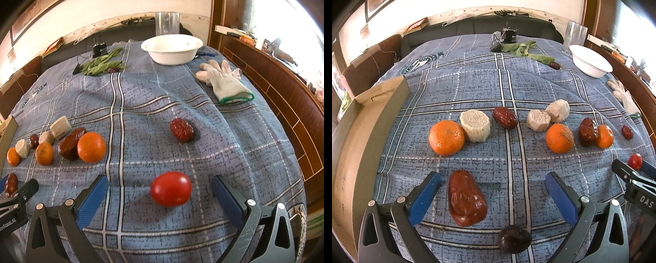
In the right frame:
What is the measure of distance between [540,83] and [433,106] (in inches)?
6.76

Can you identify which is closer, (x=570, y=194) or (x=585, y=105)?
(x=570, y=194)

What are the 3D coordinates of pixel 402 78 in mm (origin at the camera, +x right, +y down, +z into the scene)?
(-163, -104, 160)

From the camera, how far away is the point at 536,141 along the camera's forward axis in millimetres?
133

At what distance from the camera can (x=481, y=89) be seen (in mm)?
184

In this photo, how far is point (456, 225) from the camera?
0.085m

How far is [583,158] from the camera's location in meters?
0.119

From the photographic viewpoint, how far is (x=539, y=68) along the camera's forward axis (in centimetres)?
21.1

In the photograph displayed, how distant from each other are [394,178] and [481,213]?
0.352 ft

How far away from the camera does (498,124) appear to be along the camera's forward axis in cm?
14.6

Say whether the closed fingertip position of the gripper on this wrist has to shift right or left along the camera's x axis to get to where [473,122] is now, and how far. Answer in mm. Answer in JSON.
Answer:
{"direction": "left", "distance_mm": 19}

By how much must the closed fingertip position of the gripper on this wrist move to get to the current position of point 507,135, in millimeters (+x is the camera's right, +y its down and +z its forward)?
(16, -35, 7)

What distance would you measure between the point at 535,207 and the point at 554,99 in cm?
15.7

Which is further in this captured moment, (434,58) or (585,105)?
(434,58)

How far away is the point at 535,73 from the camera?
0.706ft

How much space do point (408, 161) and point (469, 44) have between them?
1.369ft

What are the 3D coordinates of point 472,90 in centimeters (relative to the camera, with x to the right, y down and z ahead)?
(-3.3, -7.2, 18.4)

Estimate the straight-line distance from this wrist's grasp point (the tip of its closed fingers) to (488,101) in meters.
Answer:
0.090

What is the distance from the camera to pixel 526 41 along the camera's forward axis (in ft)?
1.220

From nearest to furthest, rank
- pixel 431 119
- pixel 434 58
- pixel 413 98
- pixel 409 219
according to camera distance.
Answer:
pixel 409 219, pixel 431 119, pixel 413 98, pixel 434 58

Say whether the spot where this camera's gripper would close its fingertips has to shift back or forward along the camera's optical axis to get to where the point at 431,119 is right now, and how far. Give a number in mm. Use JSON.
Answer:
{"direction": "forward", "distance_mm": 21}

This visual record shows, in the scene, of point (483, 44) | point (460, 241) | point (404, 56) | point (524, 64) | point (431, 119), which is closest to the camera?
point (460, 241)

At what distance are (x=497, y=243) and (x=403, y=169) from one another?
122mm

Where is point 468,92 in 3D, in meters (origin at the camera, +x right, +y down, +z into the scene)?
(-0.038, -0.067, 0.181)

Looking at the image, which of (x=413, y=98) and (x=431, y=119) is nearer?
(x=431, y=119)

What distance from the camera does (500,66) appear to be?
22.7cm

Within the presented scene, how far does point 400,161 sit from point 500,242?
0.134m
